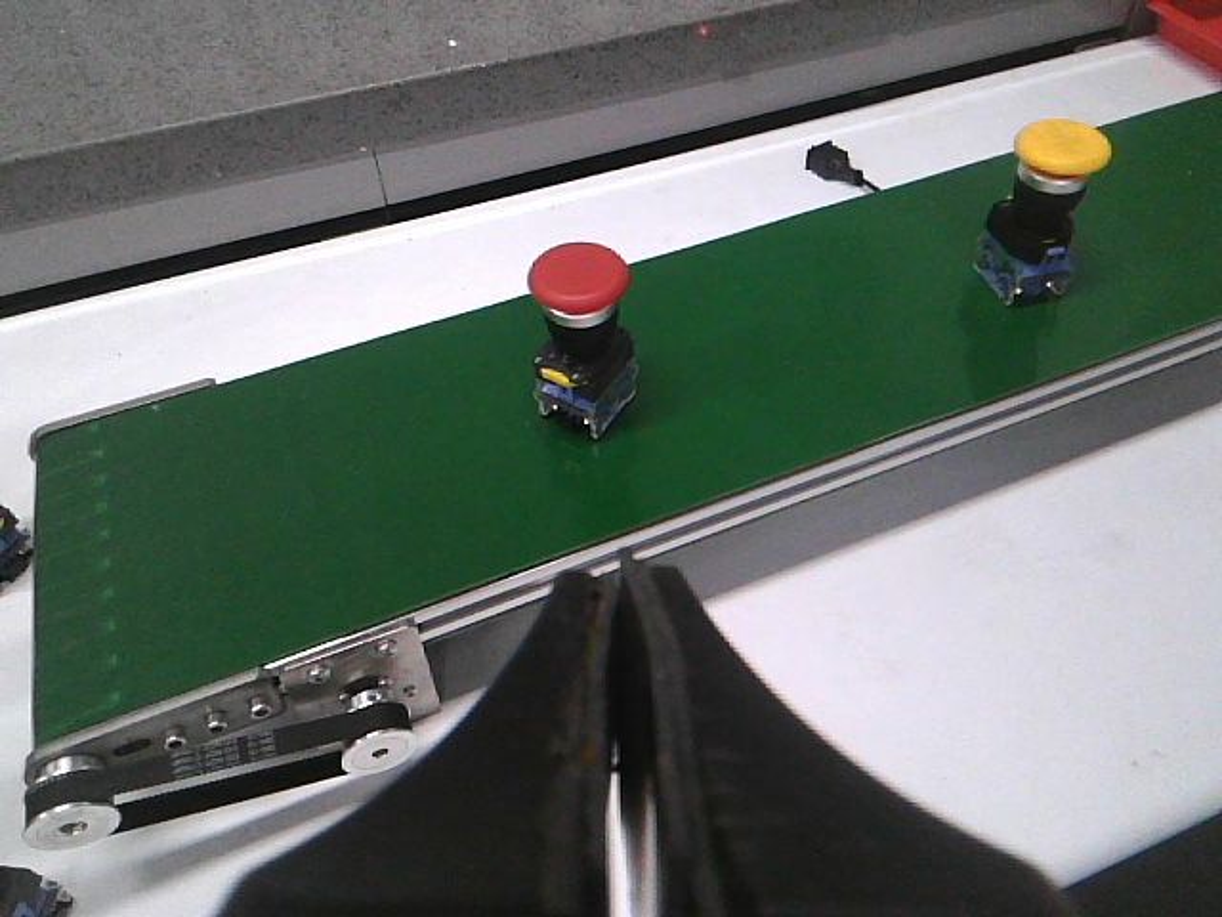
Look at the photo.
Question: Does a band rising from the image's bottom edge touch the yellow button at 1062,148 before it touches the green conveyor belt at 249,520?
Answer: no

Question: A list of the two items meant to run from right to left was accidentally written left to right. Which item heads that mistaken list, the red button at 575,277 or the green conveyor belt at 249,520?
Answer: the green conveyor belt

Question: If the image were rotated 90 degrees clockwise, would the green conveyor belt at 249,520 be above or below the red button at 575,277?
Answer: above

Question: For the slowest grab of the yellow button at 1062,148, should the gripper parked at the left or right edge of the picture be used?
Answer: left

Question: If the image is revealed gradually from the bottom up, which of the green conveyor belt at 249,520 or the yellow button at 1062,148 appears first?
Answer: the green conveyor belt

